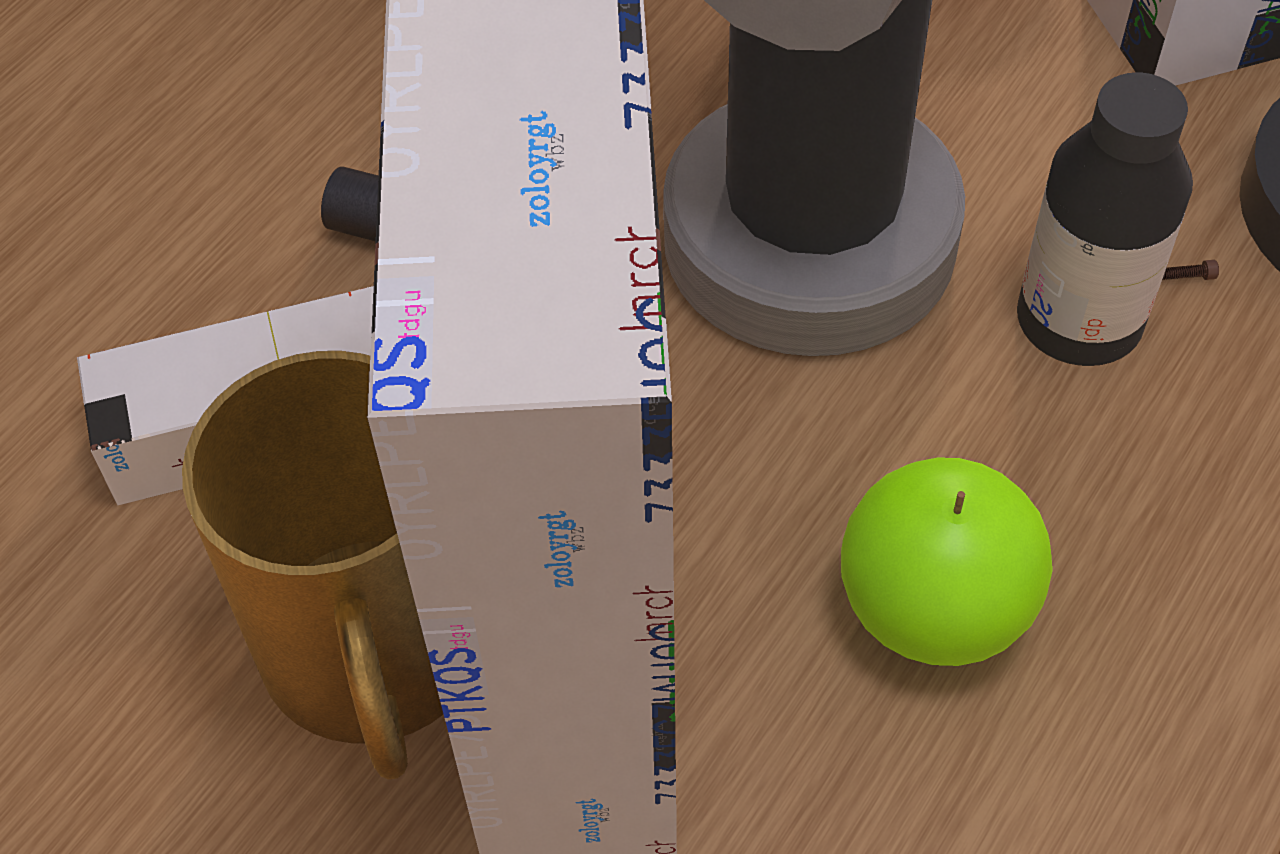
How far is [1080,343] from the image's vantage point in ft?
2.240

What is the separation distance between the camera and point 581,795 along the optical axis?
0.468 metres

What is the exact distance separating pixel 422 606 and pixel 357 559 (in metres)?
0.142

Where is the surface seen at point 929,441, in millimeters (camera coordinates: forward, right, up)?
(675, 108, -5)

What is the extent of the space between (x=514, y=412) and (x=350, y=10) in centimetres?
53.3

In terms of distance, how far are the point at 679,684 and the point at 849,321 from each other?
15.4 cm

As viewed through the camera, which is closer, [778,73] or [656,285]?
[656,285]

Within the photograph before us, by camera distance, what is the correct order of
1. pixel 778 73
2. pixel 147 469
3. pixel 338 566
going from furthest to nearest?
pixel 147 469 → pixel 778 73 → pixel 338 566

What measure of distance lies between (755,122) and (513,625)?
11.78 inches

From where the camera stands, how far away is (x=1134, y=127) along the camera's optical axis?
23.84 inches

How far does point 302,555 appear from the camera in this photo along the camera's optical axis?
64.0 cm

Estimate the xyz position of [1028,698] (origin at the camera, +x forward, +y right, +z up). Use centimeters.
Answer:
(61.6, 13.2, -9.2)

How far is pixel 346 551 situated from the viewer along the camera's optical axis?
649mm

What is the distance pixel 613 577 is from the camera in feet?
1.229

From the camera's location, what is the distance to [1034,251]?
2.207ft

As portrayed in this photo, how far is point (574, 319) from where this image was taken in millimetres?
333
